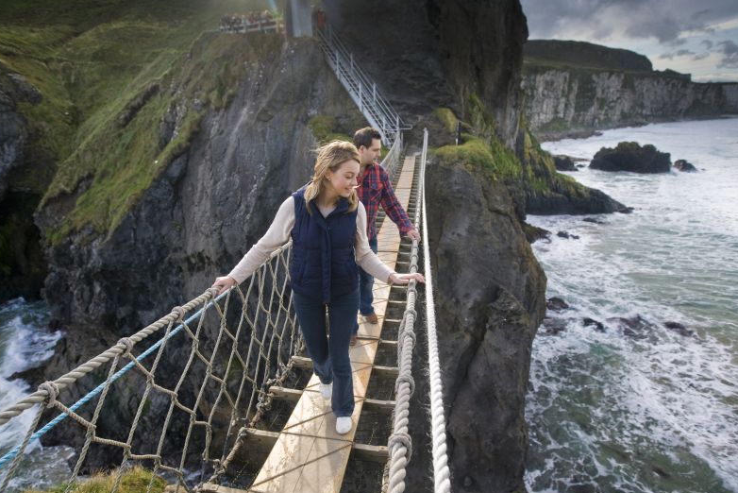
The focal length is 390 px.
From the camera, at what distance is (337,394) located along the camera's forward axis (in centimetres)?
295

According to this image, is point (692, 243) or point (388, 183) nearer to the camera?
point (388, 183)

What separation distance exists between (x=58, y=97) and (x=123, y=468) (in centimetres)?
3248

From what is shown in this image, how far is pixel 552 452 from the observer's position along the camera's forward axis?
36.1 ft

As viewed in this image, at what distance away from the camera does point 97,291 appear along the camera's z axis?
47.6 ft

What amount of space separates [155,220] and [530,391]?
47.2 feet

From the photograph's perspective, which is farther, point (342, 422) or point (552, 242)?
point (552, 242)

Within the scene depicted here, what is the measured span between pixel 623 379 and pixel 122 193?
1949cm

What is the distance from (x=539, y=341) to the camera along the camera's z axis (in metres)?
15.7

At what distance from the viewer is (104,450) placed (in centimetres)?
1285

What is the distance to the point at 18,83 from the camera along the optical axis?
79.8 feet

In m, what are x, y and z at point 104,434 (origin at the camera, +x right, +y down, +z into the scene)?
(-9.05, 6.45, 13.19)

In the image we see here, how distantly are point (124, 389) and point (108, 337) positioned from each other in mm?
2962

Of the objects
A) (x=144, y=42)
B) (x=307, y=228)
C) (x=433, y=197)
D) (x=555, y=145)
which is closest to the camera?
(x=307, y=228)

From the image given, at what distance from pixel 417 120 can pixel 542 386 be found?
1063cm

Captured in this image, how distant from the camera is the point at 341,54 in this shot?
1597cm

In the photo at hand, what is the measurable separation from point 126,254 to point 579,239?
2552cm

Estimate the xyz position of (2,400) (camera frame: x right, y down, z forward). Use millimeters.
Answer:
(-13550, 5713, 14266)

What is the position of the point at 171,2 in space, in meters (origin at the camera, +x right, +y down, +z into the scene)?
(-20.88, -25.71, 42.47)

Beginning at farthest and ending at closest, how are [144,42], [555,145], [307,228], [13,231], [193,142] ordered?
1. [555,145]
2. [144,42]
3. [13,231]
4. [193,142]
5. [307,228]

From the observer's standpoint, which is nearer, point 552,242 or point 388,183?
point 388,183

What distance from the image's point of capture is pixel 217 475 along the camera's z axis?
276 cm

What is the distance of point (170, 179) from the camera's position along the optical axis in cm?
1431
